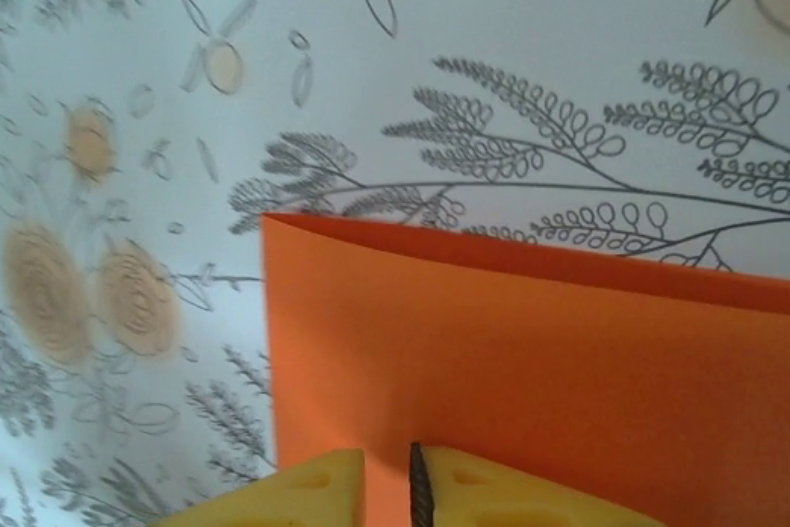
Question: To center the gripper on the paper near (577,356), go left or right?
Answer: right

